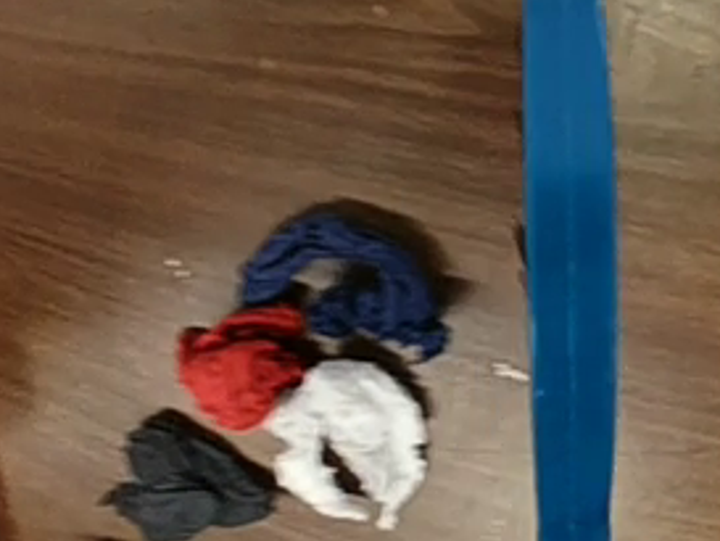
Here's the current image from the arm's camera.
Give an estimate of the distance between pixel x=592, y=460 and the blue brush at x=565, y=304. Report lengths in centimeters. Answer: 1.5
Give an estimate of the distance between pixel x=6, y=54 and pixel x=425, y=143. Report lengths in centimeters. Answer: 13.7
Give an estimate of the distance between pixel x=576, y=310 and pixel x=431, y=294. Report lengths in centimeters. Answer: 16.5
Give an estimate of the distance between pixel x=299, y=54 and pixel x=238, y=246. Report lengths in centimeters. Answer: 5.8
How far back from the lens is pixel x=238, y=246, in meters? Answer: 0.258
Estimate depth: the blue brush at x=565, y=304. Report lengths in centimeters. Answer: 7.8
